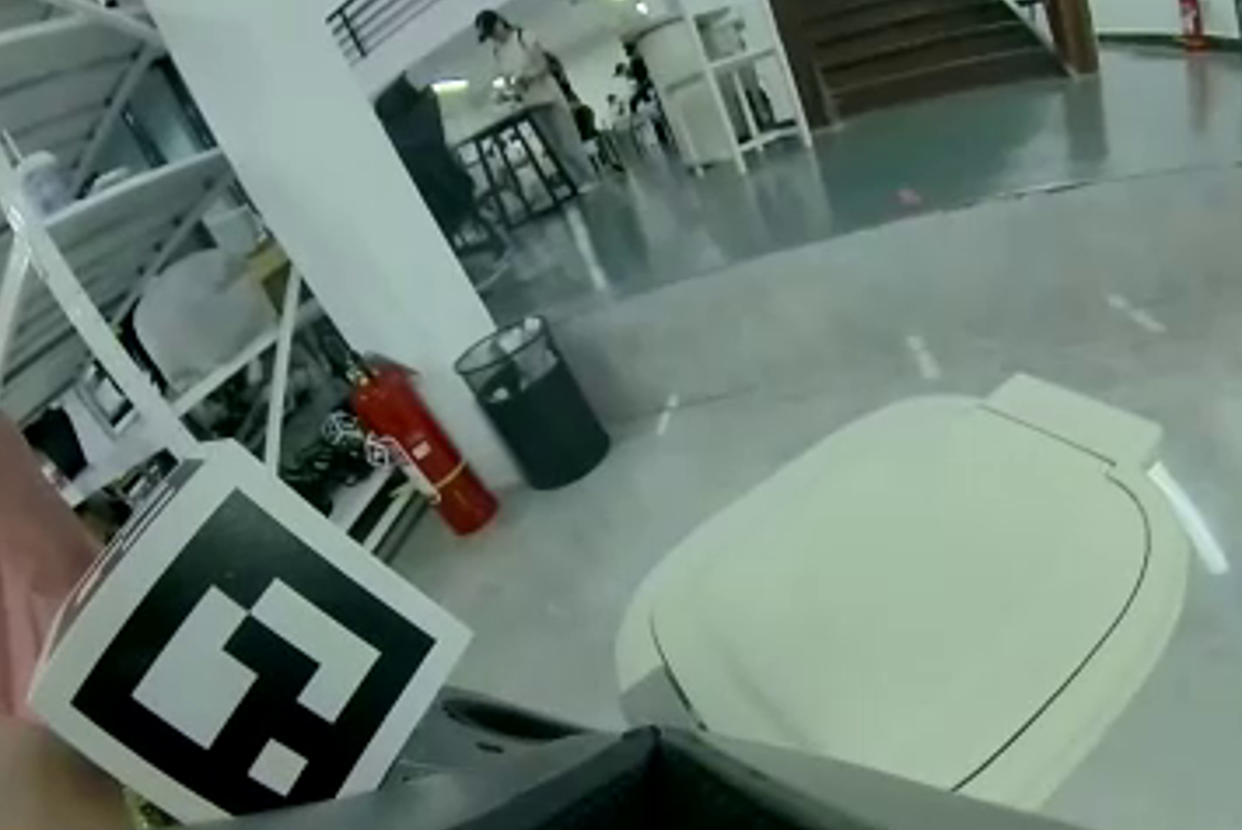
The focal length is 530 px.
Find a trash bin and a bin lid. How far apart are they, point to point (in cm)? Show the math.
Trash bin: pixel (519, 379), depth ~ 107.6 cm
Bin lid: pixel (893, 604), depth ~ 22.2 cm
Gap across the image ~ 49.1 cm
Depth gap = 107.6 - 22.2 = 85.4 cm
Straight-line distance = sqrt(gap across the image**2 + depth gap**2) = sqrt(49.1**2 + 85.4**2) = 98.5 cm
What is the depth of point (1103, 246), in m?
0.821
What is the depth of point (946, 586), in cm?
21.8
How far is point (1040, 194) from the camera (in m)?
0.802
